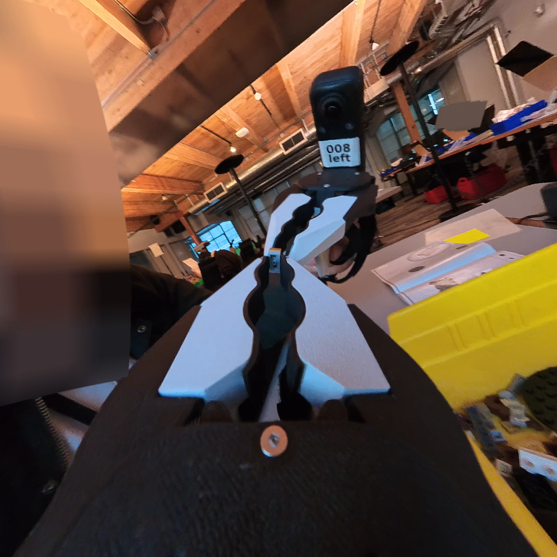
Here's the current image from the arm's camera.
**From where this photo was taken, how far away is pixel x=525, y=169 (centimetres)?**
About 205.8 cm

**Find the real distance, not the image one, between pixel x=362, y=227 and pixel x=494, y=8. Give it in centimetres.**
About 813.1 cm

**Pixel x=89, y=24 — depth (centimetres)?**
About 223.7 cm

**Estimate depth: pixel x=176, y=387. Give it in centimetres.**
About 6.5 cm

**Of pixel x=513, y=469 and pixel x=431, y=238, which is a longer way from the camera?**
Pixel x=431, y=238

